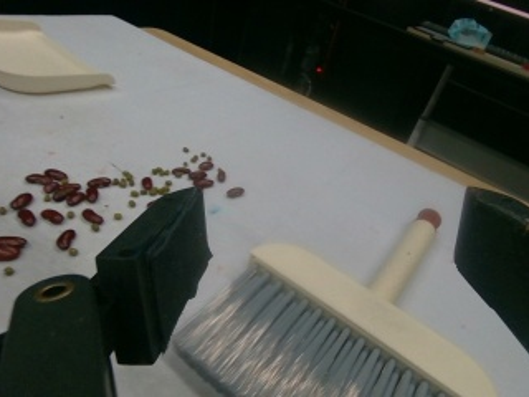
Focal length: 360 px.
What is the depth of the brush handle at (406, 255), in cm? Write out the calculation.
Real span ≈ 2.2 cm
Edge pixels: (396, 249), (419, 264)
Span in the image = sqrt((419 - 396)^2 + (264 - 249)^2) = 27 px
Distance = focal length * real span / span in the image = 360 * 2.2 / 27 = 29.3 cm
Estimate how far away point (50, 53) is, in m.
0.427
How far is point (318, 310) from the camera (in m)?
0.222
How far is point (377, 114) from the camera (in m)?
1.823
